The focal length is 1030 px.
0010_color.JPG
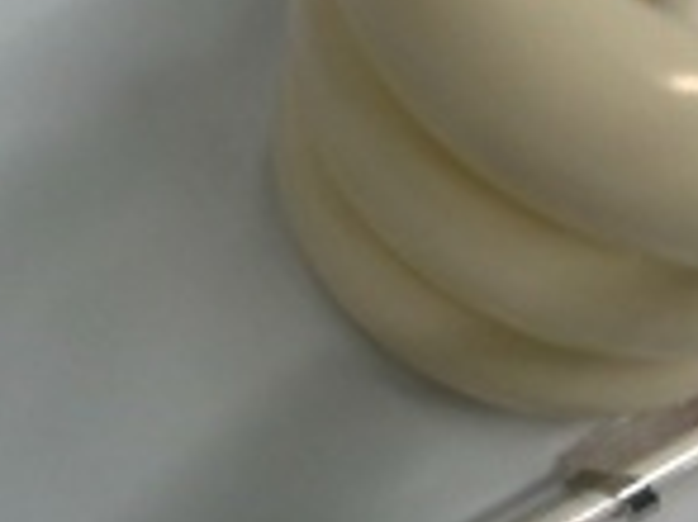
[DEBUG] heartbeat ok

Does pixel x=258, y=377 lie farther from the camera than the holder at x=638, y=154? yes
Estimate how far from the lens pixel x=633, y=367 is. Pixel x=633, y=367 sits about 15.9 cm away.
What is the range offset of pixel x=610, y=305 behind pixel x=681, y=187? Something like 2.5 cm.
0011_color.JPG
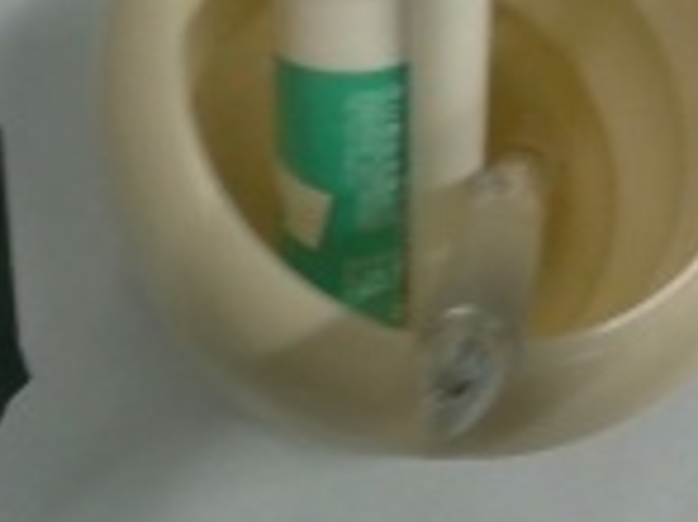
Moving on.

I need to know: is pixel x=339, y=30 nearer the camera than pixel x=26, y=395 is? yes
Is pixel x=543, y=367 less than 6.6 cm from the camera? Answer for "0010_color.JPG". no
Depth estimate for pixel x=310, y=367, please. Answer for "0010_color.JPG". Close to 18.5 cm.
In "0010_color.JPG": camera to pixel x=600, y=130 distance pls About 11.0 cm.
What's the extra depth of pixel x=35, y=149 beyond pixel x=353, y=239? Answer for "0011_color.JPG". 7.2 cm more distance.
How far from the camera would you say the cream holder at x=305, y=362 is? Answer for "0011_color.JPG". 13.2 cm or so.
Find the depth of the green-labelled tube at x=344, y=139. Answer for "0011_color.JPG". Somewhere near 14.8 cm.
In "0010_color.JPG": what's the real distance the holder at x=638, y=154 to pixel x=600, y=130 Roughly 0.5 cm in a straight line.
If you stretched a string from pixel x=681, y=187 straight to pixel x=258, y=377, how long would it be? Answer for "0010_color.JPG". Roughly 9.3 cm in a straight line.
